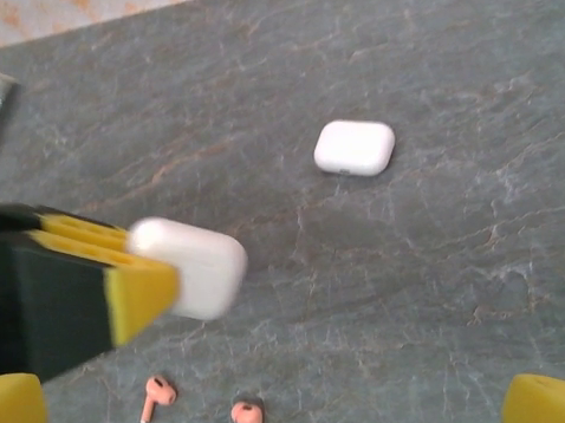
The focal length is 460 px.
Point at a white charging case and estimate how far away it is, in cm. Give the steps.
Position in the image: (352, 148)
Edge pixels: (316, 146), (393, 150)
Apparent size = √((393 − 316)² + (150 − 146)²) = 77 px
Physical size ≈ 5.9 cm
Distance from the camera = focal length × physical size / apparent size = 460 × 5.9 / 77 = 35.2 cm
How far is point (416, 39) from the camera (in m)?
0.410
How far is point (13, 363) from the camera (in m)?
0.178
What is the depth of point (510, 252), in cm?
28.9
